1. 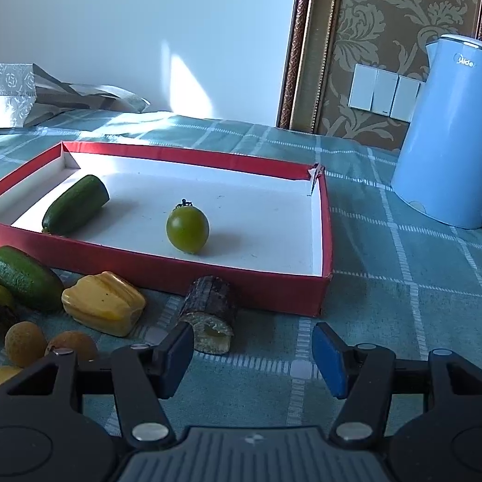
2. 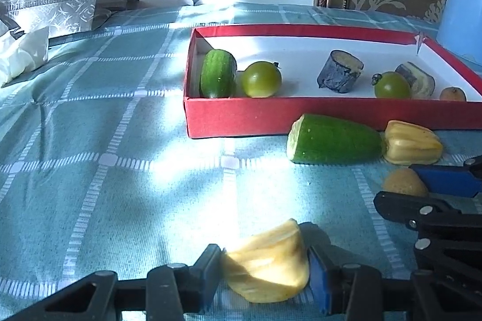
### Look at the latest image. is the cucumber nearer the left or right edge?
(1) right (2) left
(1)

